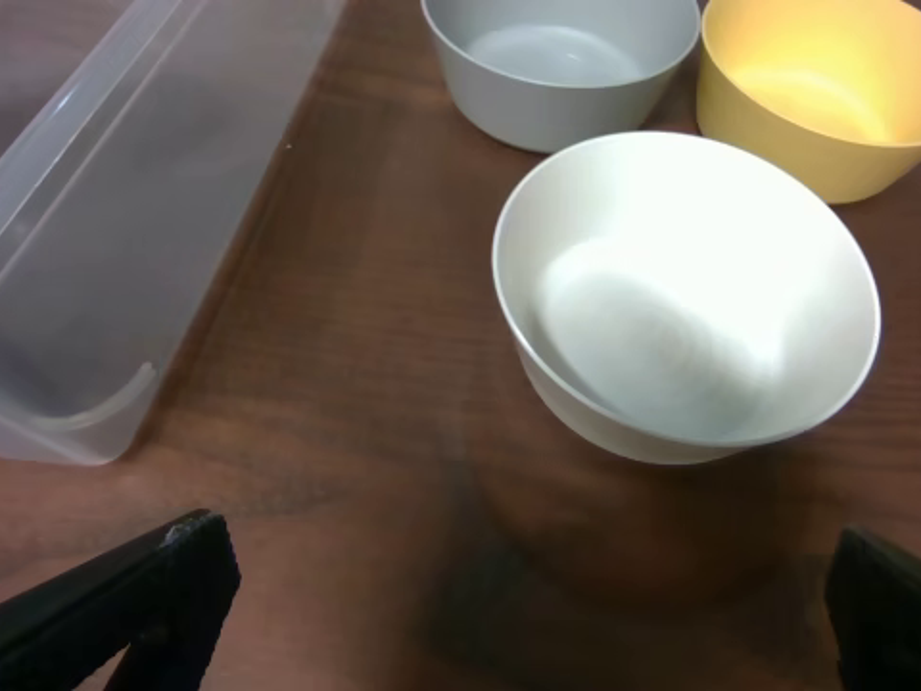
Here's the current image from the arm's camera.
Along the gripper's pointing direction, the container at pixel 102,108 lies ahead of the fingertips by 85 mm.
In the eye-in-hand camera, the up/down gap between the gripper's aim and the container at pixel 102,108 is 61 mm up.
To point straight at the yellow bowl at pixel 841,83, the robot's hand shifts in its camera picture up.
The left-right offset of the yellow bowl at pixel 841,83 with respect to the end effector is 157 mm to the right.
